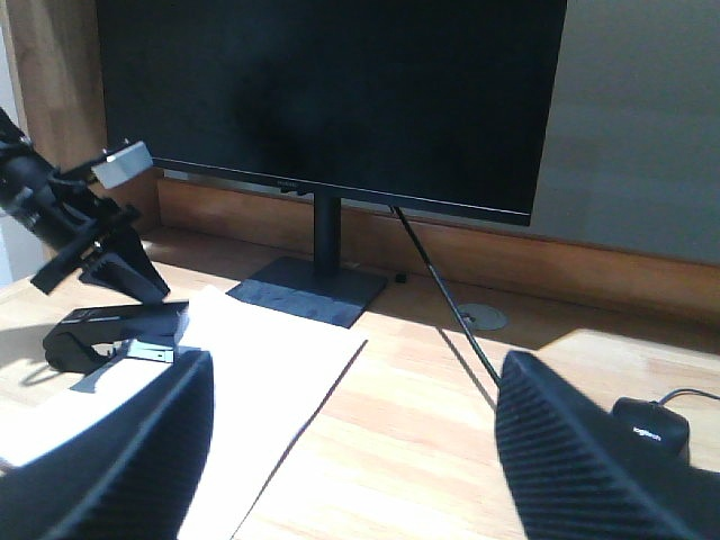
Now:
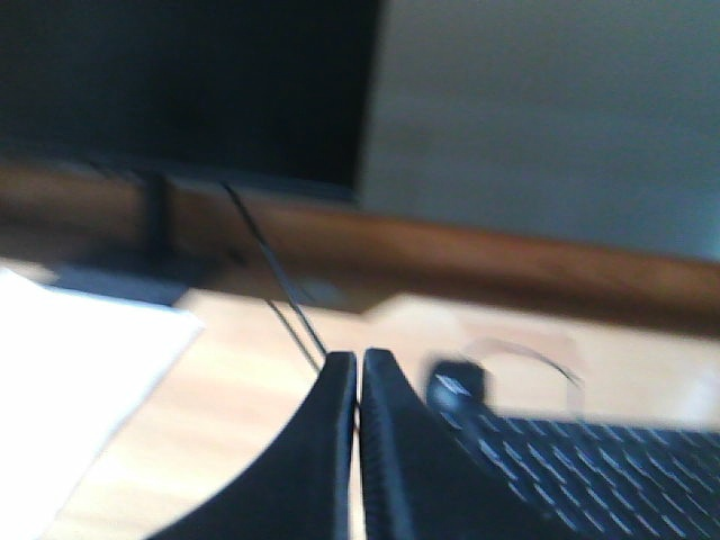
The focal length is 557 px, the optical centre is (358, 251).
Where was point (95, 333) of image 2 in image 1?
[276, 345]
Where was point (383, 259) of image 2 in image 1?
[554, 287]
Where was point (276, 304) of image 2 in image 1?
[444, 330]
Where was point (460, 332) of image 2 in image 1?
[650, 374]
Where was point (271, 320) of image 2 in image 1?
[440, 345]
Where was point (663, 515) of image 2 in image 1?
out of view
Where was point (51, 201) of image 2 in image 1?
[235, 219]
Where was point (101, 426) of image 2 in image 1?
[287, 437]
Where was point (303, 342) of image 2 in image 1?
[474, 372]
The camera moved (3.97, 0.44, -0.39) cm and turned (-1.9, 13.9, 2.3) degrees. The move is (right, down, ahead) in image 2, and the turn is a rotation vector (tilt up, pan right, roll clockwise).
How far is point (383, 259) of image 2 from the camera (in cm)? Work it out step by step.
In image 1: (554, 287)
Lens distortion: small
Without the rotation = (554, 287) rotated by (1.9, -13.9, -2.3) degrees = (412, 262)
Disparity in x = 412 − 383 = 29 px
Pixels from centre = 412 − 358 = 54 px
Depth = (focal length × move right − pixels from centre × move ahead) / disparity = (557 × 3.97 − 54 × (-0.39)) / 29 = (2211.29 − (-21.06)) / 29 = 2232.35 / 29 = 77.0 cm
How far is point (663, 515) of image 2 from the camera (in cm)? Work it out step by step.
In image 1: out of view, so can't triangulate
Depth ≈ 38.9 cm
